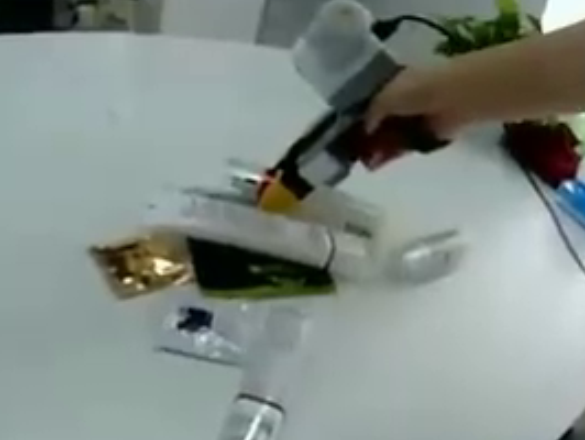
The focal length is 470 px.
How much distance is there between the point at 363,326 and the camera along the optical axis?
1.169ft

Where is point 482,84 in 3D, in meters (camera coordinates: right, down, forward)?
(0.149, -0.105, 0.328)

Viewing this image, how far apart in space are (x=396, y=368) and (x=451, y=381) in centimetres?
5.0

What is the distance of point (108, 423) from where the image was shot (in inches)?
8.64

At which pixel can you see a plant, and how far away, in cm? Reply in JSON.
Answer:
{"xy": [487, 29], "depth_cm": 99.3}

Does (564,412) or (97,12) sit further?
(97,12)

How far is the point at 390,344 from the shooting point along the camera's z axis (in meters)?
0.348

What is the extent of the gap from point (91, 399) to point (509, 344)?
0.364 m

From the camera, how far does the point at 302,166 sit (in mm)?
383

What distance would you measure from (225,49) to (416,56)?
6.293 feet

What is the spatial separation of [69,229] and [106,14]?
361.6 centimetres

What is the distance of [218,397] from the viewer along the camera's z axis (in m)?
0.260

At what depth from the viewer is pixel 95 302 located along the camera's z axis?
0.293m

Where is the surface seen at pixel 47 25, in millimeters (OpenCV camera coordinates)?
(-1612, -1418, 2712)

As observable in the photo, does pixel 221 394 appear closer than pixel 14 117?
Yes

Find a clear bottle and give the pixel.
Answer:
(247,421)

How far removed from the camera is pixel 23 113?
1.711ft

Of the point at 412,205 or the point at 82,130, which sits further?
the point at 412,205

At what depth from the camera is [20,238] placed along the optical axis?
1.057ft
